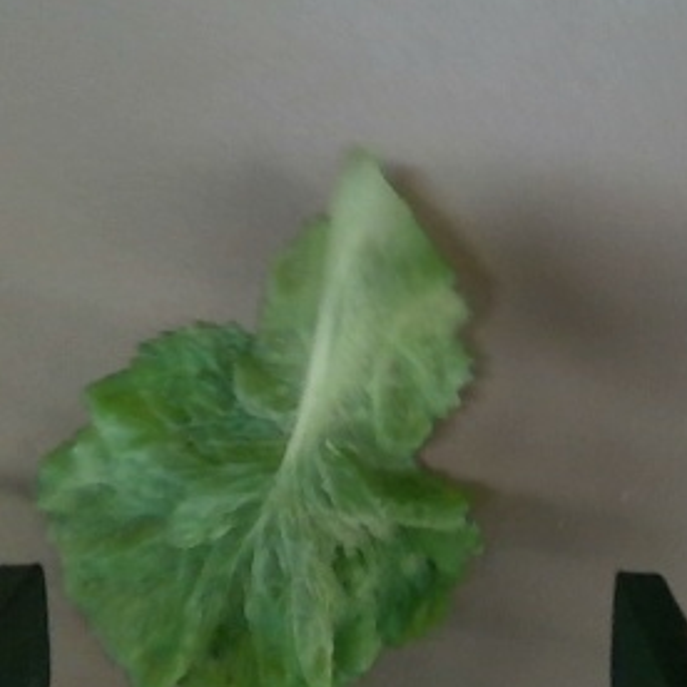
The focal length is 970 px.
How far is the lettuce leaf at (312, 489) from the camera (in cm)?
27.4
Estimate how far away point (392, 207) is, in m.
0.237
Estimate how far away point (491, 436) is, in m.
0.265
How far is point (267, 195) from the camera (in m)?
0.263
